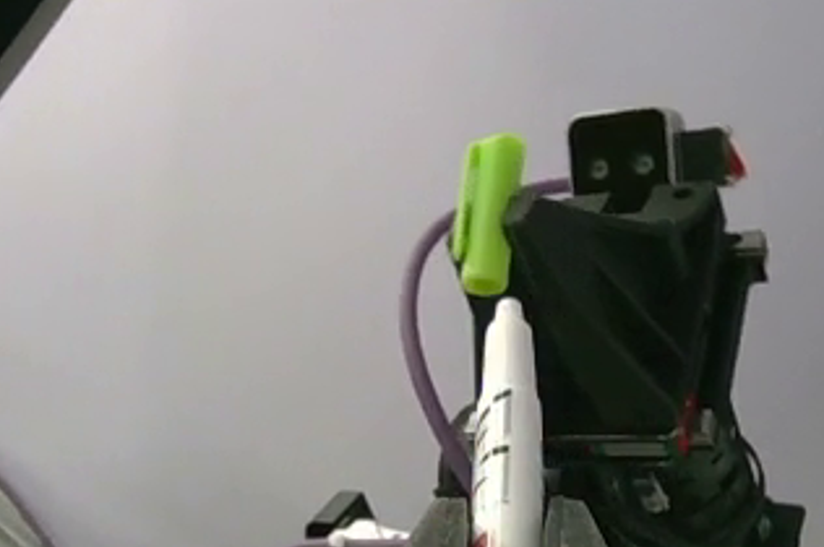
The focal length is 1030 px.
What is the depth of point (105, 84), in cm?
87.3
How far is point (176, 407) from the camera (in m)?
0.90
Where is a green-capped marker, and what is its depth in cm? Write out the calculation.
Location: (491, 181)
Edges: (475, 292), (497, 137)
Size in the image = √((497 - 475)² + (292 - 137)²) = 157 px
Real size ≈ 3.9 cm
Depth = focal length × real size / size in the image = 1030 × 3.9 / 157 = 25.6 cm
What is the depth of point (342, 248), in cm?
86.5
